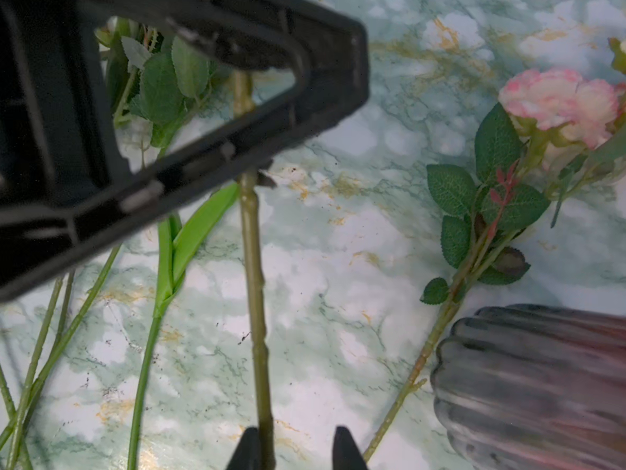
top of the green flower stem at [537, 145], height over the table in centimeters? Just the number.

4.5

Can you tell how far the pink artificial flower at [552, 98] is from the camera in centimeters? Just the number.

23.4

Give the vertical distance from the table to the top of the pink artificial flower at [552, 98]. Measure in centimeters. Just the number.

6.3

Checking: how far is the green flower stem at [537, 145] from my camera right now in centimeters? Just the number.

24.3

